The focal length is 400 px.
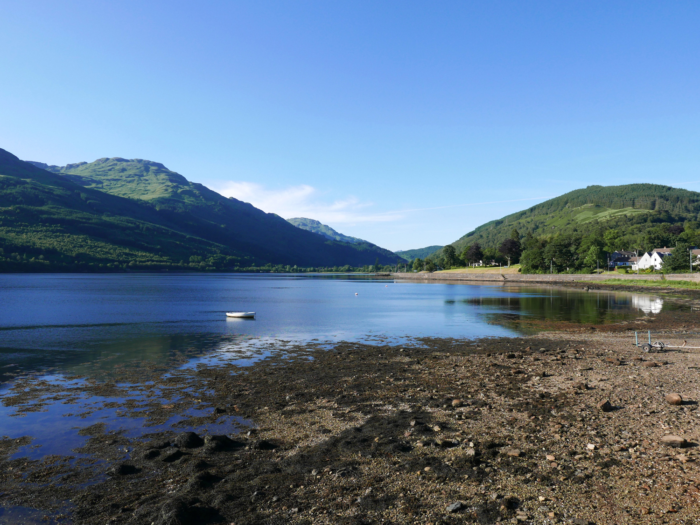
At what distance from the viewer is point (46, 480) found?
1007 centimetres

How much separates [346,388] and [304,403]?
2.67 meters

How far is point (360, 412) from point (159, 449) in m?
6.66

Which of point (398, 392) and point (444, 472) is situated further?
point (398, 392)

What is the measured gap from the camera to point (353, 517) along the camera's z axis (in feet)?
26.5

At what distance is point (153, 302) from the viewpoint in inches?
2879

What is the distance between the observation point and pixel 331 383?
19.0 metres

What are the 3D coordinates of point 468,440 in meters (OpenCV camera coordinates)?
(3.39, 5.10, 11.49)

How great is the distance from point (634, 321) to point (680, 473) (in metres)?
38.8

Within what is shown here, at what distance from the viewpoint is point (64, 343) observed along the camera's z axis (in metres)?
31.9

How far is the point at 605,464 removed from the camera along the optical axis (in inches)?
387

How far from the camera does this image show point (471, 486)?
9094mm

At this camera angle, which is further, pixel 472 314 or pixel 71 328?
pixel 472 314

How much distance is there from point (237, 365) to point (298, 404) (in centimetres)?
939

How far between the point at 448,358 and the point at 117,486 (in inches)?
740

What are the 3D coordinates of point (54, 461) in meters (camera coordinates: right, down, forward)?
(-8.20, 5.54, 11.14)

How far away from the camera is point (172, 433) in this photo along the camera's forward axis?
1307 centimetres

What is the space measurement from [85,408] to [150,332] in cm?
2396

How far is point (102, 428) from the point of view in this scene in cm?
1371

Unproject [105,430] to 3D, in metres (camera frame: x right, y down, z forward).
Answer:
(-8.24, 5.66, 13.52)

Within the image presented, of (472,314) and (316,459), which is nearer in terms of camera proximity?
(316,459)

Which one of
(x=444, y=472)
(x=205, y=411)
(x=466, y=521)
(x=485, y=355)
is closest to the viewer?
(x=466, y=521)

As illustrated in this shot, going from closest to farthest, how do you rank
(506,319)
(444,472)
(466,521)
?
(466,521), (444,472), (506,319)
